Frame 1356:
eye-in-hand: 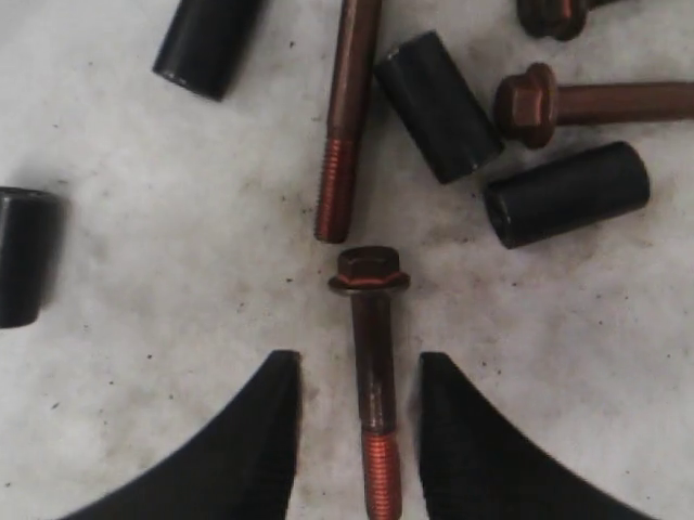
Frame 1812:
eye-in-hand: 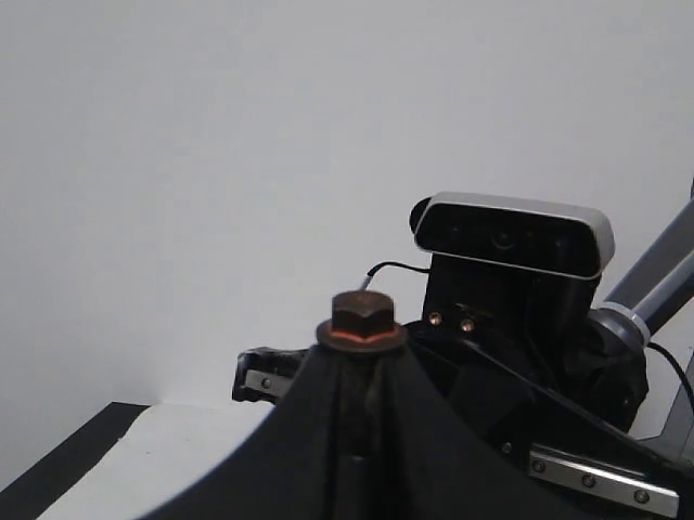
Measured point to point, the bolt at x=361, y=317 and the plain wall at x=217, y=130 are 59.2cm apart.
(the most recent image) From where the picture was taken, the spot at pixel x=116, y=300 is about 77.8cm away.
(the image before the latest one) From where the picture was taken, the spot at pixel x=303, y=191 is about 13.9cm away.
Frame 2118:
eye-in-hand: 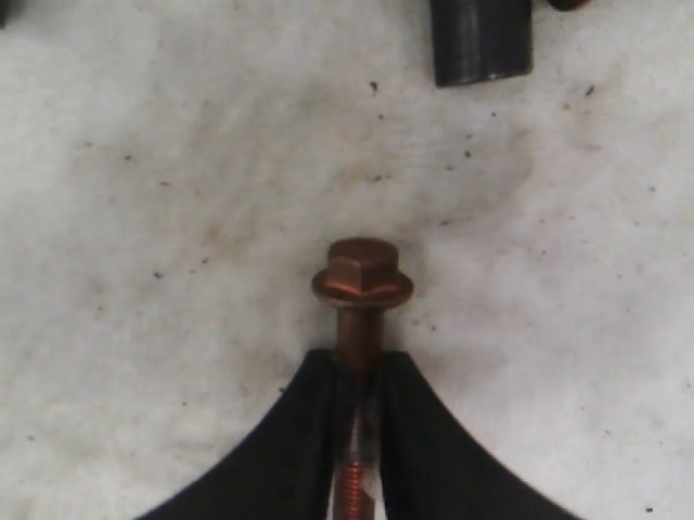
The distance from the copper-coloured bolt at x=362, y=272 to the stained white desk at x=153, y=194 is 4.3cm.
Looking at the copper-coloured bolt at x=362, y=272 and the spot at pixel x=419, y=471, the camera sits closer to the spot at pixel x=419, y=471.
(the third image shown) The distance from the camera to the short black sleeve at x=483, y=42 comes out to 9.0cm.
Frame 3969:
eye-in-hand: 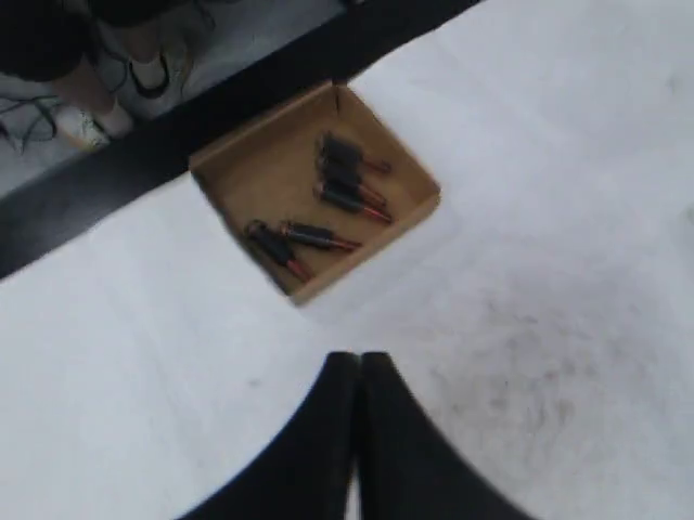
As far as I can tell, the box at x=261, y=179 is 48.8cm from the camera.
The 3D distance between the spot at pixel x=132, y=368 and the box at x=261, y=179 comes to 19.2cm.
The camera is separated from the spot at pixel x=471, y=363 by 42.8cm.
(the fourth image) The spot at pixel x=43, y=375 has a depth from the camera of 43.0cm.
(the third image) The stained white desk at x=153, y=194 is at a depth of 10.4cm.
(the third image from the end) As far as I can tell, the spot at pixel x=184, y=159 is 67.7cm from the camera.
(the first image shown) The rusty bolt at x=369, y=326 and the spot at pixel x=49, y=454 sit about 9.6cm from each other.
